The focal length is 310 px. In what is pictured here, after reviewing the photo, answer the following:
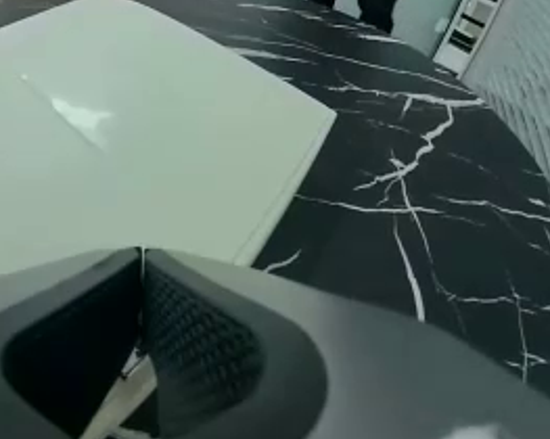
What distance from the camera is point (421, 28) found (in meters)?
1.653

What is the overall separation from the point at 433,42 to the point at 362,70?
1758 millimetres

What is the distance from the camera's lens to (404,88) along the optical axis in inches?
14.10

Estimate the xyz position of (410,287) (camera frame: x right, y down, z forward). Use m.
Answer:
(0.087, 0.046, 0.225)

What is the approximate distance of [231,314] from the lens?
0.251ft

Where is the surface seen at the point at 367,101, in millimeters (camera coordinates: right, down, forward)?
(98, -112, 323)

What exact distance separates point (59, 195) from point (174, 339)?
9.5 cm

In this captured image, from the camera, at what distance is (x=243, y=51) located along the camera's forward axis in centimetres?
31.9

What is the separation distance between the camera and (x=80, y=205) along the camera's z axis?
0.435 ft

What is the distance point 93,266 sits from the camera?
74 mm

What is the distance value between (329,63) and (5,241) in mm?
352

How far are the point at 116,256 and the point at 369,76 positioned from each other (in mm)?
354

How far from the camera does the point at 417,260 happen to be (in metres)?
0.237

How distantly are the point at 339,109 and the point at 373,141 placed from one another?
4.3 cm

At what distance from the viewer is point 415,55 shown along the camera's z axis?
419mm

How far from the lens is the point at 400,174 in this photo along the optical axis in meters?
0.277

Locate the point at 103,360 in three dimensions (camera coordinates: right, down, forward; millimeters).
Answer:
(-41, 41, 79)
